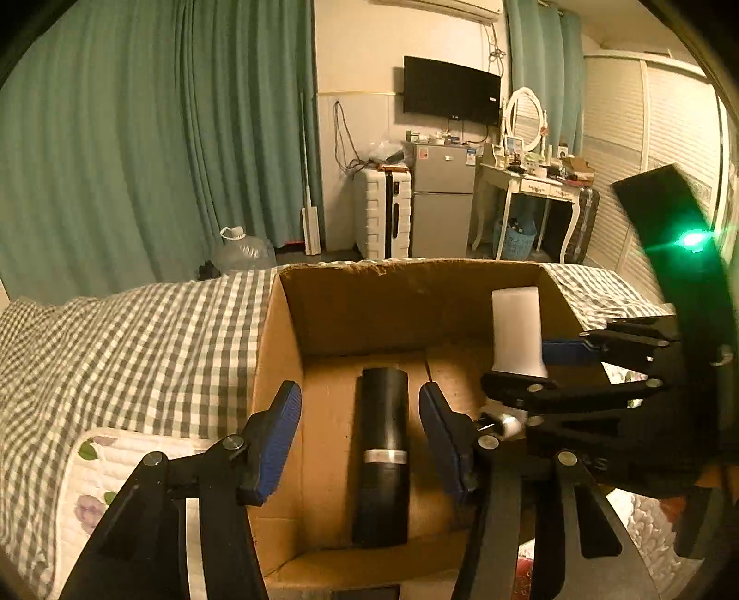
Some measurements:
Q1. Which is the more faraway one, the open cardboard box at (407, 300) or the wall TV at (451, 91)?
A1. I'd go with the wall TV.

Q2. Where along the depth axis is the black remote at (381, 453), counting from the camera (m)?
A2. It's roughly 0.192 meters from the lens.

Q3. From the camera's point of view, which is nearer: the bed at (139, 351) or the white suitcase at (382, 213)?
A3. I'd say the bed.

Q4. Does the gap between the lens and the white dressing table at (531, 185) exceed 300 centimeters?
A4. No

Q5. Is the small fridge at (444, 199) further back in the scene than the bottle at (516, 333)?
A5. Yes

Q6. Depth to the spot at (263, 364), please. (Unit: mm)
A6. It's roughly 139 millimeters from the lens.

